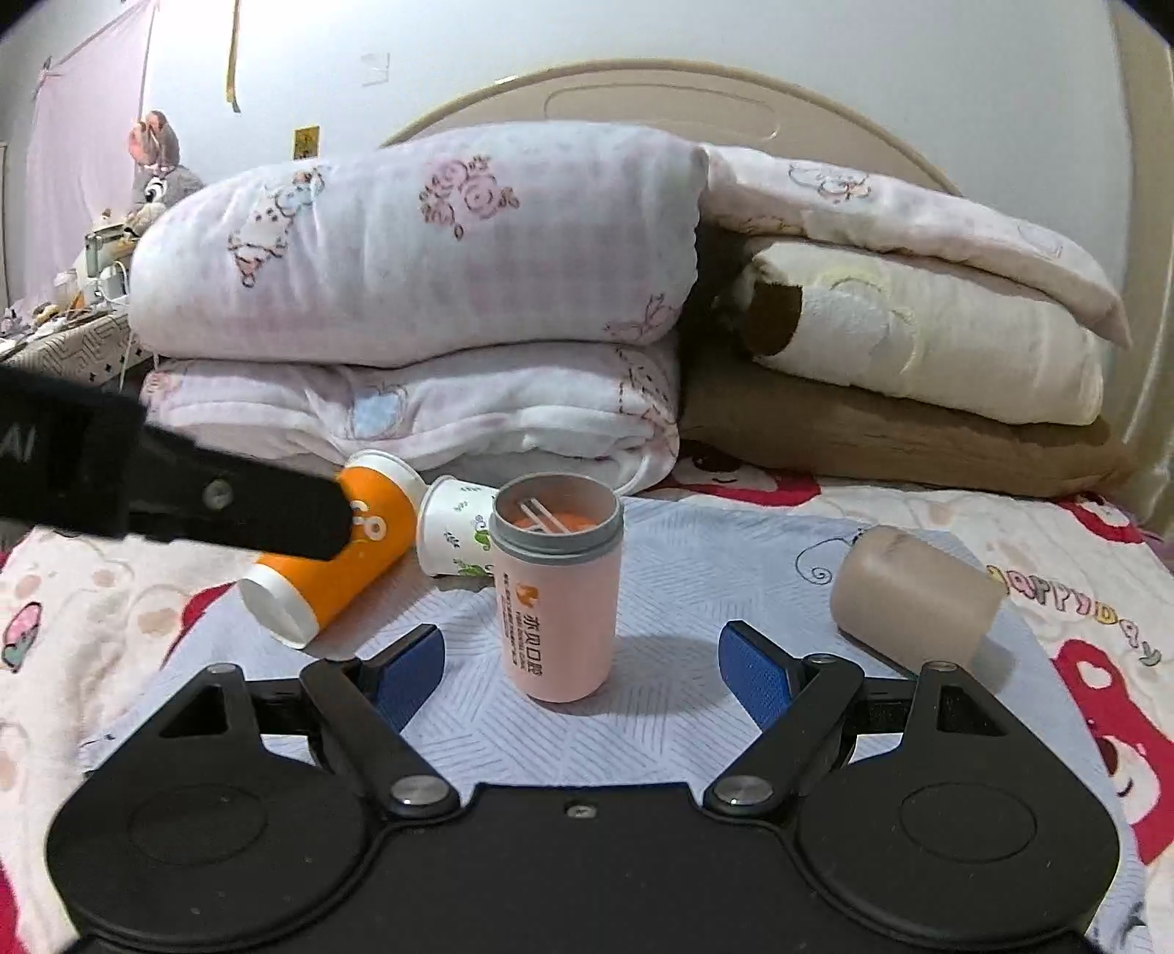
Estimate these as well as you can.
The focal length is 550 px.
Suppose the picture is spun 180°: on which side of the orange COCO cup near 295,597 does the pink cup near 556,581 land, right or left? left
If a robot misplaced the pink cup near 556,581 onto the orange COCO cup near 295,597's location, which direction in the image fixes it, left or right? right
